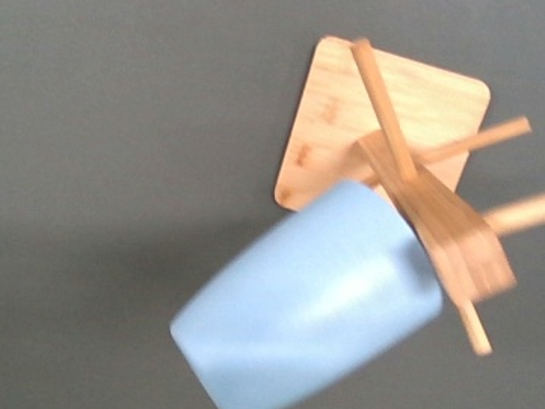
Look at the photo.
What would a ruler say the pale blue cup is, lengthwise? 0.108 meters.
